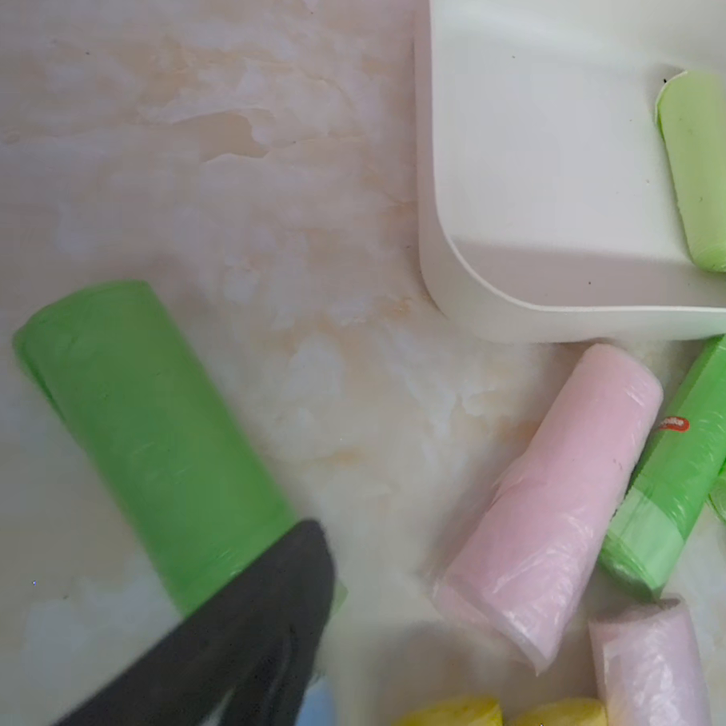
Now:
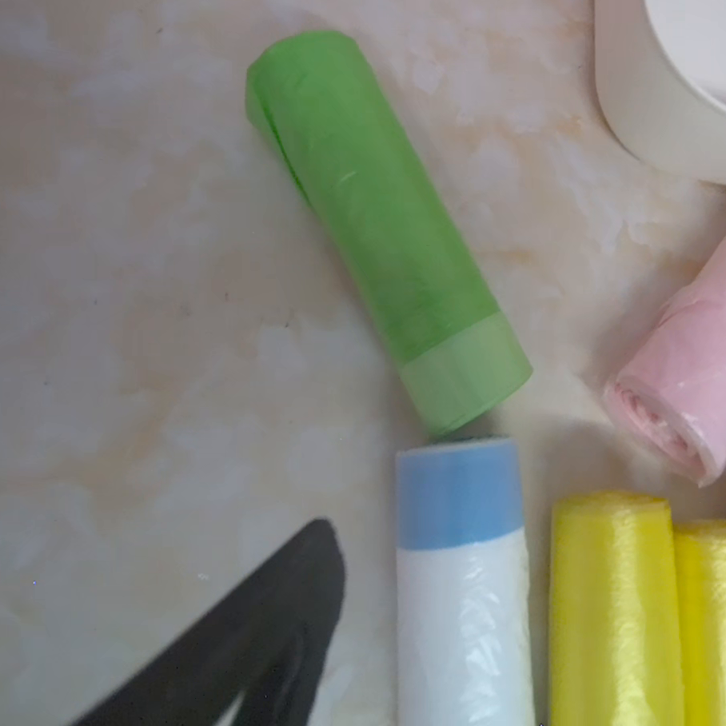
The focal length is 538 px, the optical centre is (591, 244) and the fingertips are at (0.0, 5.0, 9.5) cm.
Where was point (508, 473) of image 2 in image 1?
[324, 721]
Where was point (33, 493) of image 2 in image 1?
out of view
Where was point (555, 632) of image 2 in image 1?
out of view
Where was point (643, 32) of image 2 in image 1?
[442, 242]
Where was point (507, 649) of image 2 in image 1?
out of view
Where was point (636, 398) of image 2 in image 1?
[463, 595]
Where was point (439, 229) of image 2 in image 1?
[233, 470]
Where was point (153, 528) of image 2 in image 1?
out of view
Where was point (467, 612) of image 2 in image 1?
out of view
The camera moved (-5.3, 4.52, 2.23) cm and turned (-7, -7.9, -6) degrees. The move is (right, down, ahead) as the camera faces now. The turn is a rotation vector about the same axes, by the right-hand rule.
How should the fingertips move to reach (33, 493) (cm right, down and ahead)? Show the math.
Match in image 1: out of view, so can't triangulate
Depth by eye ~ 16.8 cm
Right of the camera ~ -17.5 cm
Down from the camera ~ 7.3 cm
From the fingertips = (right, down, depth) - fingertips = (-17.5, 7.3, 16.8) - (0.0, 5.0, 9.5) = (-17.5, 2.3, 7.3) cm
Between the fingers? no
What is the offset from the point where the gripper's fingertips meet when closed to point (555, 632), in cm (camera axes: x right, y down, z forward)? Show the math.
Match in image 1: out of view, so can't triangulate
Depth by eye ~ 19.3 cm
Right of the camera ~ -1.3 cm
Down from the camera ~ 13.1 cm
From the fingertips = (right, down, depth) - fingertips = (-1.3, 13.1, 19.3) - (0.0, 5.0, 9.5) = (-1.3, 8.1, 9.8) cm
Between the fingers? no
